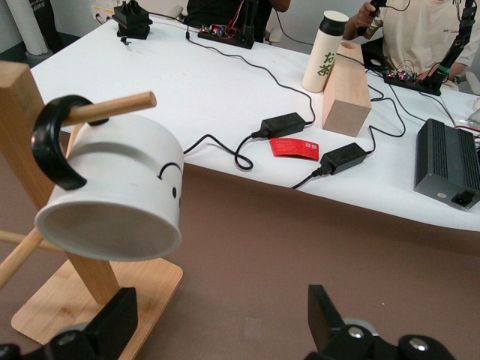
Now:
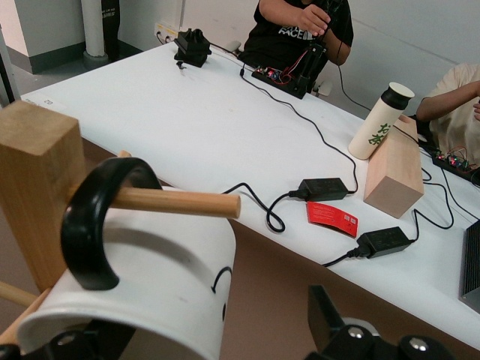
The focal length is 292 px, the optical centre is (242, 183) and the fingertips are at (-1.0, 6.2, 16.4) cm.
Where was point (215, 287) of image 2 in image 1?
[161, 175]
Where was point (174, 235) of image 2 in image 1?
[123, 139]
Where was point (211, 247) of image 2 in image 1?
[154, 144]
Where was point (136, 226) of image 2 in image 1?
[95, 140]
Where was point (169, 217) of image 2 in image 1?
[117, 128]
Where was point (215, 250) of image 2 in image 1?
[158, 146]
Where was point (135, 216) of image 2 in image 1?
[94, 134]
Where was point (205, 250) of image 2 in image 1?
[150, 147]
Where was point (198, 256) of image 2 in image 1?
[143, 151]
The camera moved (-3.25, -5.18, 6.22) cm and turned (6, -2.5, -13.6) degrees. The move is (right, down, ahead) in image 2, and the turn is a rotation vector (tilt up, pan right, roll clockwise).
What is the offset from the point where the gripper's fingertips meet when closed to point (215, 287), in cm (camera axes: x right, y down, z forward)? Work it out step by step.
Same point in image 1: (161, 175)
Lens distortion: small
With the camera's turn undone = (161, 175) rotated by (-6, 2.5, 13.6) degrees = (175, 188)
Shift in y = 188 − 287 = -99 px
Pixels from centre = 188 − 183 = 5 px
Depth = (focal length × move down − pixels from centre × move ahead) ÷ shift = (292 × (-5.18) − 5 × 6.22) ÷ (-99) = (-1512.56 − 31.1) ÷ (-99) = -1543.66 ÷ (-99) = 15.6 cm
Right of the camera = (x − centre x) × depth ÷ focal length = (215 − 242) × 15.6 ÷ 292 = -1.4 cm
Down from the camera = (y − centre y) × depth ÷ focal length = (287 − 183) × 15.6 ÷ 292 = 5.6 cm
From the fingertips = (right, down, depth) − fingertips = (-1.4, 5.6, 15.6) − (-1.0, 6.2, 16.4) = (-0.4, -0.6, -0.8) cm
Would closing now pinch that exact spot? yes
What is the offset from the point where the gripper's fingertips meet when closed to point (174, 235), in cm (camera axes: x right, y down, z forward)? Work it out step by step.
Same point in image 1: (123, 139)
Lens distortion: small
With the camera's turn undone = (123, 139) rotated by (-6, 2.5, 13.6) degrees = (149, 146)
Shift in y = 146 − 235 = -89 px
Pixels from centre = 146 − 183 = -37 px
Depth = (focal length × move down − pixels from centre × move ahead) ÷ shift = (292 × (-5.18) − (-37) × 6.22) ÷ (-89) = (-1512.56 − (-230.14)) ÷ (-89) = -1282.42 ÷ (-89) = 14.4 cm
Right of the camera = (x − centre x) × depth ÷ focal length = (174 − 242) × 14.4 ÷ 292 = -3.4 cm
Down from the camera = (y − centre y) × depth ÷ focal length = (235 − 183) × 14.4 ÷ 292 = 2.6 cm
From the fingertips = (right, down, depth) − fingertips = (-3.4, 2.6, 14.4) − (-1.0, 6.2, 16.4) = (-2.4, -3.6, -2.0) cm
Would closing now pinch that exact spot? no
